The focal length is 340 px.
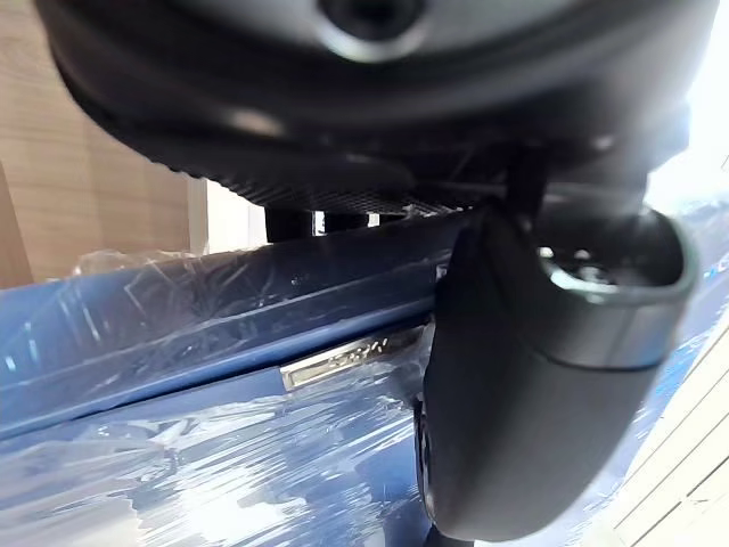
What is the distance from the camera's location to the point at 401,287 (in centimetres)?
8.1

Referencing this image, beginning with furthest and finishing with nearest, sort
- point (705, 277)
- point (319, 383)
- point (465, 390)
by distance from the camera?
1. point (705, 277)
2. point (319, 383)
3. point (465, 390)

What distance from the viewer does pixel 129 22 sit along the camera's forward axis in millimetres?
38

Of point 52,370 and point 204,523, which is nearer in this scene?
point 52,370

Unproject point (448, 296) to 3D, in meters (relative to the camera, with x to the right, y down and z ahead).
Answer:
(0.014, 0.001, 0.067)

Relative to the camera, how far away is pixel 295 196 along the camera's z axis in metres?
0.064

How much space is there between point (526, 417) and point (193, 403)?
0.064m

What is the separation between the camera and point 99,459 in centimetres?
7.0

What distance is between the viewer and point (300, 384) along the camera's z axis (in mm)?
79

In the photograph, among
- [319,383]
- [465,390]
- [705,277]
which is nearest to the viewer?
[465,390]

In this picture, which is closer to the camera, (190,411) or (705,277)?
(190,411)

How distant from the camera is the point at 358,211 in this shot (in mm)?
77

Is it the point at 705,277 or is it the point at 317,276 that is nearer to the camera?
the point at 317,276

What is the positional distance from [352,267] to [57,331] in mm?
58

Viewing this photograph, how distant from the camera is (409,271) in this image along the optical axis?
8.3 centimetres

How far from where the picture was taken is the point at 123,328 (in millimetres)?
66

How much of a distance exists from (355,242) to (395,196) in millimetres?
24

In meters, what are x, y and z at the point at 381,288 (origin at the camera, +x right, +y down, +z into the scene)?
(0.000, -0.001, 0.080)

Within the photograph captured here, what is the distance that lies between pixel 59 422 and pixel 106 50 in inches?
2.48

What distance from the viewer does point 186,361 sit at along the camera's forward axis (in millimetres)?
67

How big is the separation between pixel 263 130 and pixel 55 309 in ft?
0.184

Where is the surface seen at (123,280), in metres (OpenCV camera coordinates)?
(-0.051, -0.002, 0.068)

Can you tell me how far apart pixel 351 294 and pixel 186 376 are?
0.037m
